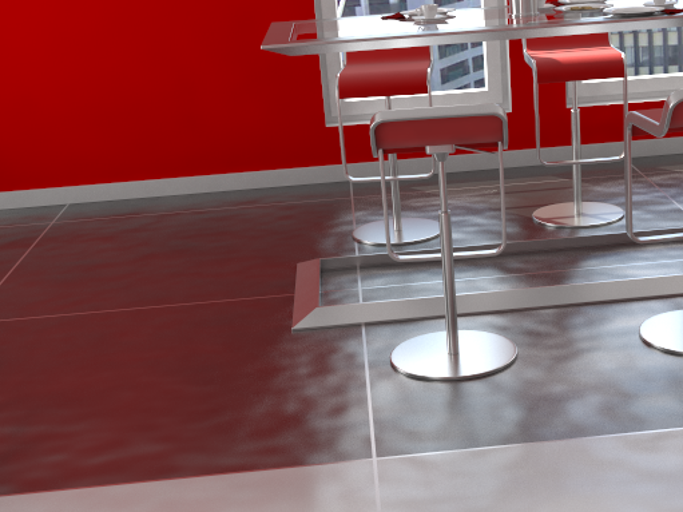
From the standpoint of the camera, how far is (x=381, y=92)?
499 cm

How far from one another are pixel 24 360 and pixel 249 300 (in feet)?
2.84

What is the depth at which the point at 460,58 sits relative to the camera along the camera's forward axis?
6396 mm

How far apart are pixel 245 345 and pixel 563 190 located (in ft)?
7.60

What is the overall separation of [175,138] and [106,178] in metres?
0.43

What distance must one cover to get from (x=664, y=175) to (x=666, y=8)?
1.93 m

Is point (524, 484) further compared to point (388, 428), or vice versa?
point (388, 428)

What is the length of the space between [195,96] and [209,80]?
0.36 ft

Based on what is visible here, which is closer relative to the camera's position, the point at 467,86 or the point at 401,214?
the point at 401,214

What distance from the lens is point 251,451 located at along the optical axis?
332 centimetres

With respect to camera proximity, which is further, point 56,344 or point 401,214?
point 401,214

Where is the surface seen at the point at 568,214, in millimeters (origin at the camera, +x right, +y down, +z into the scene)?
(1037, -190, 5354)

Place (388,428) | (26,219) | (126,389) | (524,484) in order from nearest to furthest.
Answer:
1. (524,484)
2. (388,428)
3. (126,389)
4. (26,219)

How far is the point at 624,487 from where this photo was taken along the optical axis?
290 centimetres

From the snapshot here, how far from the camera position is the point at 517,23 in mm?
4038

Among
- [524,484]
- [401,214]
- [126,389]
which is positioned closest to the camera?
[524,484]

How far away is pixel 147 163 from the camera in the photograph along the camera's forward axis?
642 centimetres

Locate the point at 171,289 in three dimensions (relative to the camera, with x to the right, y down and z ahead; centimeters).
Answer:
(-68, 14, 483)

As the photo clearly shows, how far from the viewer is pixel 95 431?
3553 mm

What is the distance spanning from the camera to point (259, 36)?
20.4 ft

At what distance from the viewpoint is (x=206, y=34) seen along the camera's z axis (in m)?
6.23

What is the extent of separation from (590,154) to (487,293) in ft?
7.81

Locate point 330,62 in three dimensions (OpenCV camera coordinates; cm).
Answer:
(-5, -103, 638)
